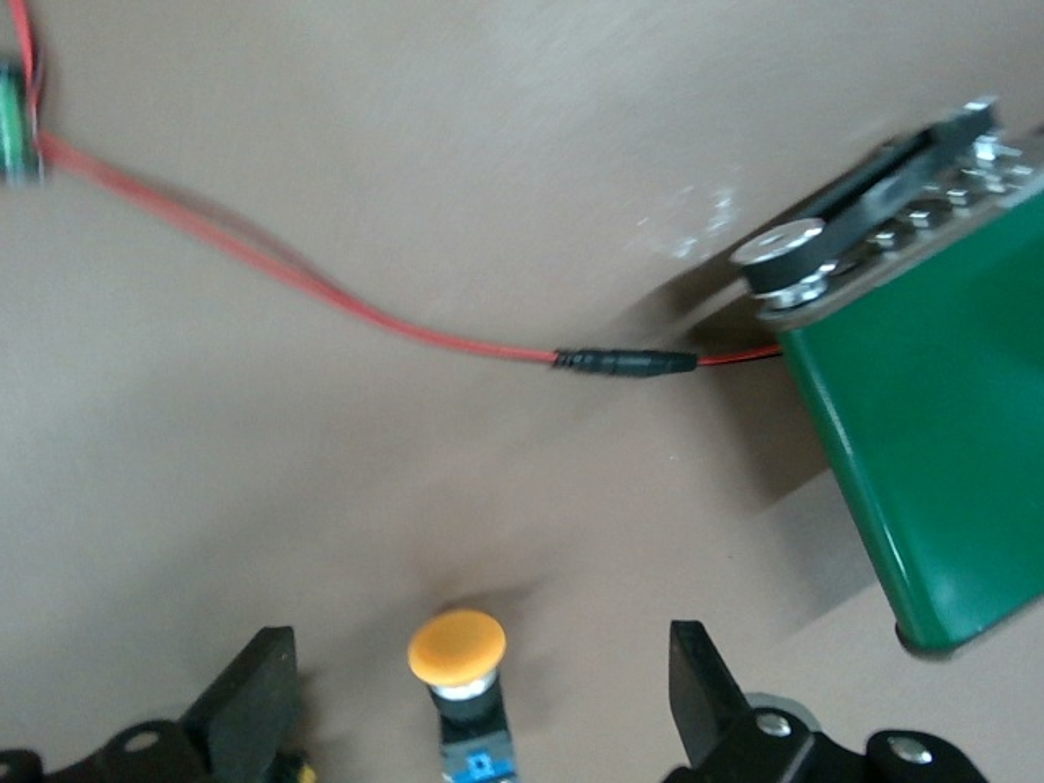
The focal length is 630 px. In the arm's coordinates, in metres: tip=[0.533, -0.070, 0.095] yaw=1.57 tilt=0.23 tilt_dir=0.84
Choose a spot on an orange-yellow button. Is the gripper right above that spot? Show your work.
Orange-yellow button: at (459, 648)
Spot straight below the gripper: (458, 489)
Offset right in the picture ≈ -0.005 m
Offset up in the picture ≈ -0.055 m
Picture right, in the arm's axes = (cos(yaw), sin(yaw)) = (cos(1.57), sin(1.57)) = (0.001, 1.000)
Picture up, in the arm's axes = (-sin(yaw), cos(yaw)) = (-1.000, 0.001)
Move = offset right * picture right + offset up * picture up = -0.005 * (0.001, 1.000) + (-0.055) * (-1.000, 0.001) = (0.055, -0.005) m
Target = tip + move = (0.533, -0.070) + (0.055, -0.005) = (0.588, -0.075) m
Distance to move = sqrt(0.055^2 + (-0.005)^2) = 0.055 m
Lined up (within 0.02 m)? 0.055 >= 0.02, so no
